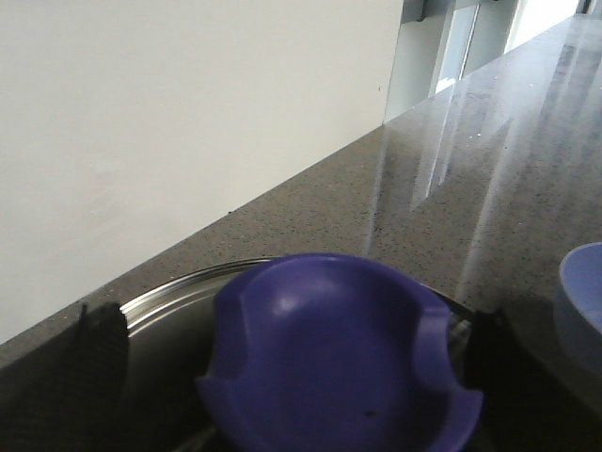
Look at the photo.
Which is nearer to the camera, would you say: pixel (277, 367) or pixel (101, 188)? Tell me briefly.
It's pixel (277, 367).

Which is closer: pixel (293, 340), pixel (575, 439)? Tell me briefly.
Pixel (575, 439) is nearer.

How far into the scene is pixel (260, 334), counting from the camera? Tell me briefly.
The depth is 4.3 inches.

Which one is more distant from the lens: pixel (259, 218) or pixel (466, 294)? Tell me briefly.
Pixel (259, 218) is the farther one.

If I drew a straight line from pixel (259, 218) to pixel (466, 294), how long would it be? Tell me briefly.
Looks like 8.4 inches.

